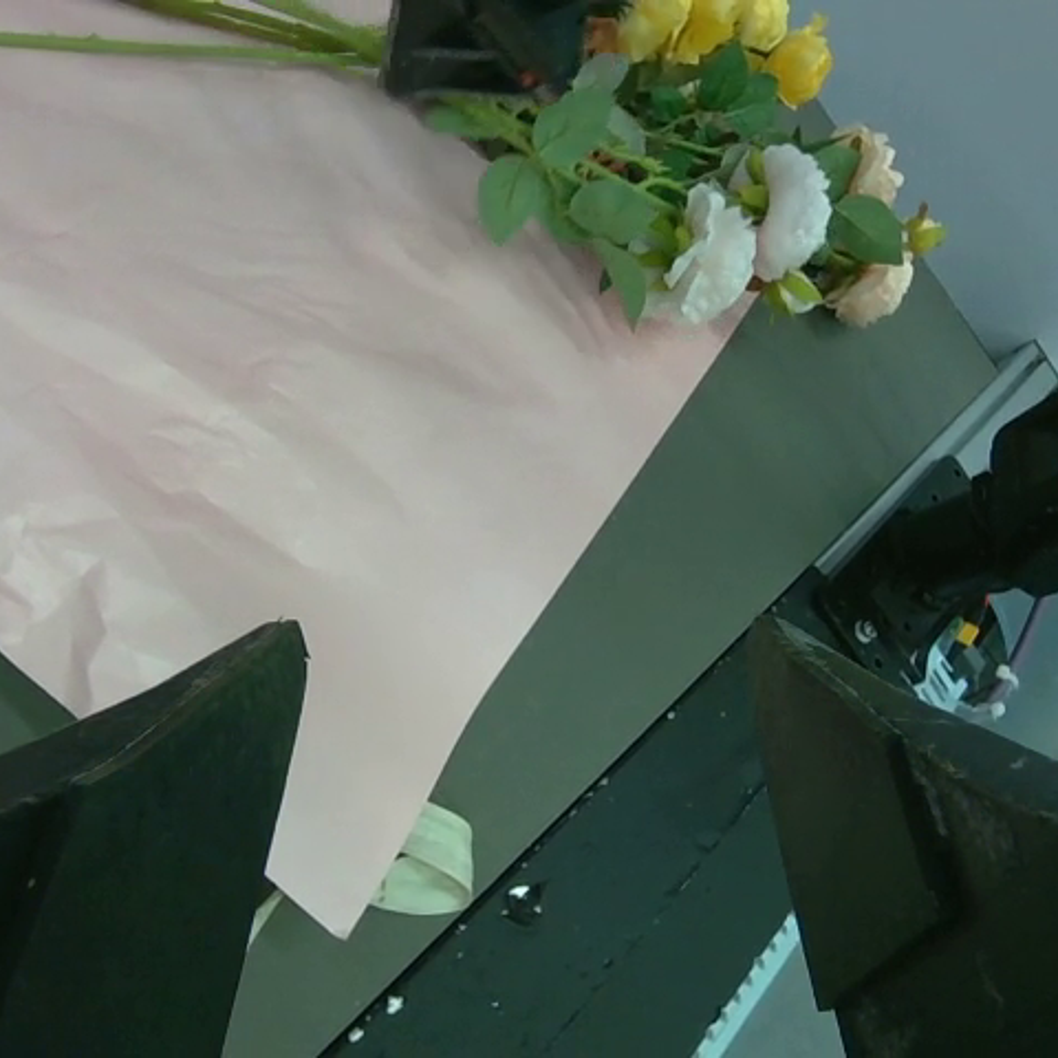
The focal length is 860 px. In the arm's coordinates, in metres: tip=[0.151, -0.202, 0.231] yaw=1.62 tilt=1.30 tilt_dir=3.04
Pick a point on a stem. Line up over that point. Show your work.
Stem: pixel (36, 42)
Going straight down, the gripper lands at: (253, 773)
Offset right in the image ≈ -0.135 m
Offset up in the image ≈ 0.302 m
Image right, in the arm's axes = (cos(yaw), sin(yaw)) = (cos(1.62), sin(1.62)) = (-0.049, 0.999)
Image up, in the arm's axes = (-sin(yaw), cos(yaw)) = (-0.999, -0.049)
Move = offset right * image right + offset up * image up = -0.135 * (-0.049, 0.999) + 0.302 * (-0.999, -0.049) = (-0.295, -0.150) m
Goal = tip + move = (0.151, -0.202) + (-0.295, -0.150) = (-0.144, -0.352) m
Length of the move = sqrt((-0.295)^2 + (-0.150)^2) = 0.331 m
Lined up already (within 0.02 m)? 0.331 >= 0.02, so no
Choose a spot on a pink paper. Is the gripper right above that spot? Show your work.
Pink paper: pixel (179, 364)
Going straight down, the gripper lands at: (253, 773)
Offset right in the image ≈ -0.052 m
Offset up in the image ≈ 0.164 m
Image right, in the arm's axes = (cos(yaw), sin(yaw)) = (cos(1.62), sin(1.62)) = (-0.049, 0.999)
Image up, in the arm's axes = (-sin(yaw), cos(yaw)) = (-0.999, -0.049)
Move = offset right * image right + offset up * image up = -0.052 * (-0.049, 0.999) + 0.164 * (-0.999, -0.049) = (-0.161, -0.060) m
Goal = tip + move = (0.151, -0.202) + (-0.161, -0.060) = (-0.010, -0.262) m
Length of the move = sqrt((-0.161)^2 + (-0.060)^2) = 0.172 m
Lined up (within 0.02 m)? 0.172 >= 0.02, so no
